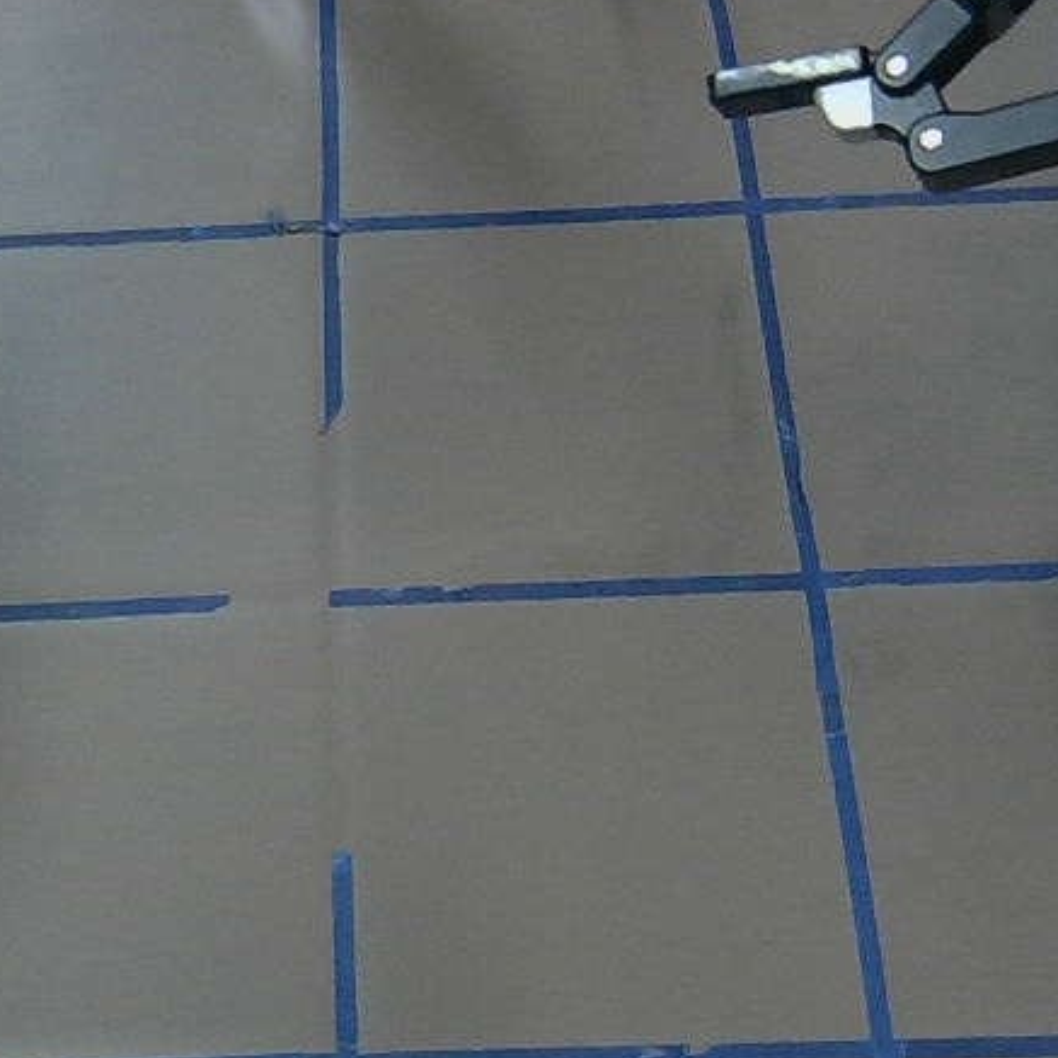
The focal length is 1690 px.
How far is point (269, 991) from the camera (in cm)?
79.9
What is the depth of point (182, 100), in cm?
103.0
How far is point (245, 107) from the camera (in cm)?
102.4
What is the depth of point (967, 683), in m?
0.842
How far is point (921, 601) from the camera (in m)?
0.867
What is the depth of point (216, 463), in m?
0.918
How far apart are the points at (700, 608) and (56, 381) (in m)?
0.373
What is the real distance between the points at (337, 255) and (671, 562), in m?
0.267
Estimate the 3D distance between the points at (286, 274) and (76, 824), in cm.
34.2
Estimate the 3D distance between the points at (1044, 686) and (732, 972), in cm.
21.7
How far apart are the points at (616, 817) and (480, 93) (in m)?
0.455
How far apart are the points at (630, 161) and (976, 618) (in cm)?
33.2
